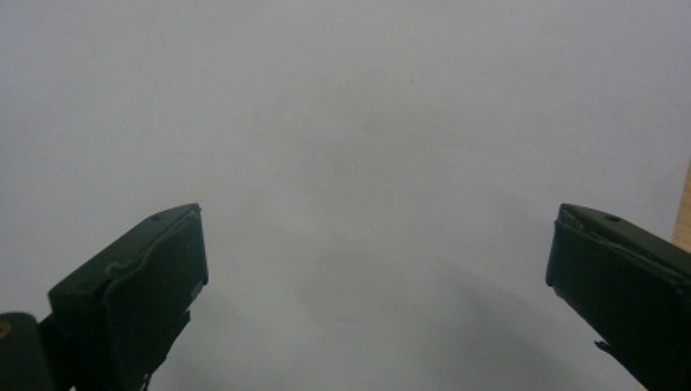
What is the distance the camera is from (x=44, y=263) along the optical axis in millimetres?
139

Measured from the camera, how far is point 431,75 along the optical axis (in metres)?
0.169

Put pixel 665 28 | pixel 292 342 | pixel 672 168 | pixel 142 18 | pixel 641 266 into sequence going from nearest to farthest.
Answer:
pixel 641 266 < pixel 292 342 < pixel 672 168 < pixel 665 28 < pixel 142 18

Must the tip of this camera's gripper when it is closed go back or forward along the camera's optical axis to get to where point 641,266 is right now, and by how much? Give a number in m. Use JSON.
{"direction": "back", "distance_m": 0.047}

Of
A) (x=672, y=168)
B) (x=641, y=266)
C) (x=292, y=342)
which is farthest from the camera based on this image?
(x=672, y=168)

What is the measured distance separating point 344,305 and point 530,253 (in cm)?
7.1

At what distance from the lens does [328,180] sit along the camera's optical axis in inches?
5.79

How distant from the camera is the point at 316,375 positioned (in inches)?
4.53

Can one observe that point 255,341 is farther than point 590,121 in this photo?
No

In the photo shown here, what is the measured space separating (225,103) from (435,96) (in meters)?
0.099

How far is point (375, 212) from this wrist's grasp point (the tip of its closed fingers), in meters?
0.027

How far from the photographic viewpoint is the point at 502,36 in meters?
0.179

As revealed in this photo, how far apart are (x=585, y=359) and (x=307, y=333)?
0.091 m

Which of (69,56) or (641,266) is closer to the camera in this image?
(641,266)

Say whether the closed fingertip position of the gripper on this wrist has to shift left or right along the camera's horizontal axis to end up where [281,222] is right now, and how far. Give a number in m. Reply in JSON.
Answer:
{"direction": "left", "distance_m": 0.034}

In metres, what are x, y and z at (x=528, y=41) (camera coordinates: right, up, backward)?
(0.092, 0.077, -0.176)

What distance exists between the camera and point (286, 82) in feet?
0.570

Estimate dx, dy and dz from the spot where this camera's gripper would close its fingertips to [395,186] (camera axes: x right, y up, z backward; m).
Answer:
(0.012, 0.010, -0.032)

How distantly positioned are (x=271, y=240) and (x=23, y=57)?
0.187m

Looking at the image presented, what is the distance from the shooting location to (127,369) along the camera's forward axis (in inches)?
2.37

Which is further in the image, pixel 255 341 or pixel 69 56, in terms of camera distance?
pixel 69 56

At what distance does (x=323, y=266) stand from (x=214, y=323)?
0.043 meters

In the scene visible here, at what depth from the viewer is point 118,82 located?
0.599 feet

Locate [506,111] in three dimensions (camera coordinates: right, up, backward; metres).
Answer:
(0.072, 0.037, -0.157)

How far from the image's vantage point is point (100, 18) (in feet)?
0.683

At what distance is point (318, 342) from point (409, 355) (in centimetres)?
3.1

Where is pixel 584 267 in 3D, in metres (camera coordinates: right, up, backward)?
(0.053, -0.016, -0.078)
